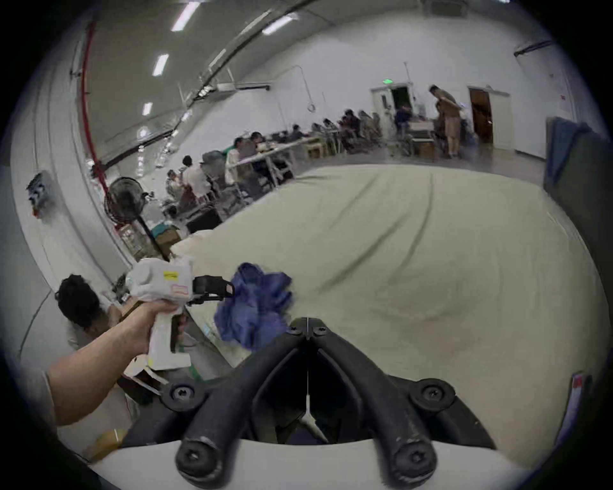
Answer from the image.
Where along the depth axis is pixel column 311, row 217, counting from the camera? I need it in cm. 77.5 centimeters
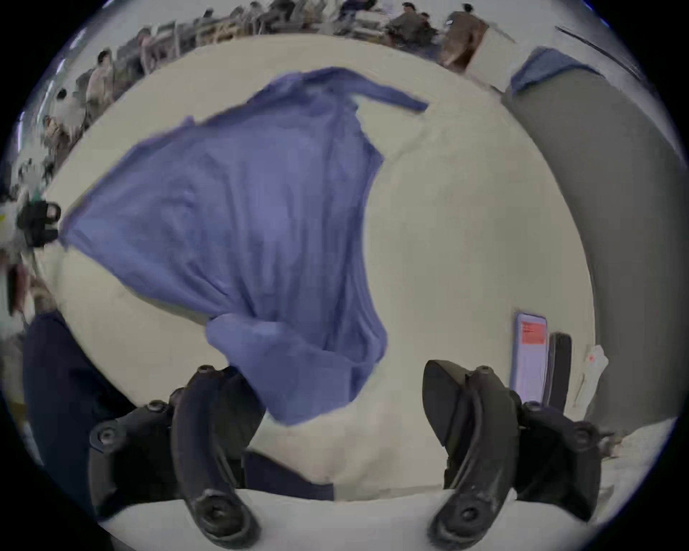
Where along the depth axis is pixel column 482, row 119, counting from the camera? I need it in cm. 34.7 centimeters
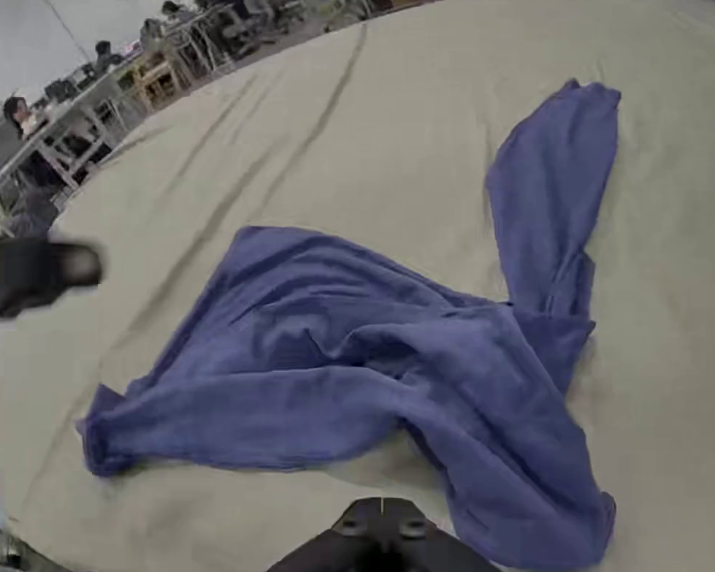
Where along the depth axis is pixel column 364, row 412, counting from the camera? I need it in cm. 26.9 centimeters
